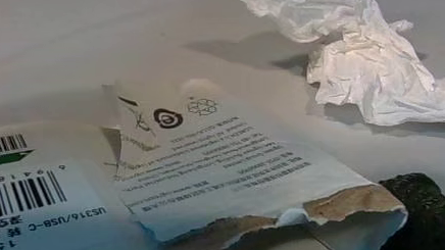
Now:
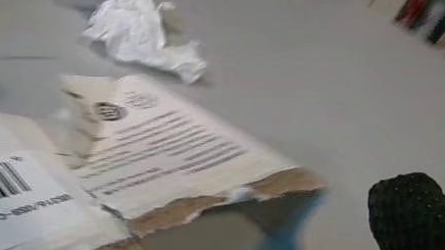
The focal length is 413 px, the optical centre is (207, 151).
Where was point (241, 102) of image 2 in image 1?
out of view
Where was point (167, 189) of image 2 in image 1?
moved
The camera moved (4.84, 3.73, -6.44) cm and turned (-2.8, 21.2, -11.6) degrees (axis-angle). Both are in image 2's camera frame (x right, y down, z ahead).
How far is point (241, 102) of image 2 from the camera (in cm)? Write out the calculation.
Match in image 1: out of view, so can't triangulate
Depth by eye ≈ 21.3 cm
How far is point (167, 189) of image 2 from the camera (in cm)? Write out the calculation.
Match in image 1: it moved, so can't triangulate
Depth by eye ≈ 11.3 cm
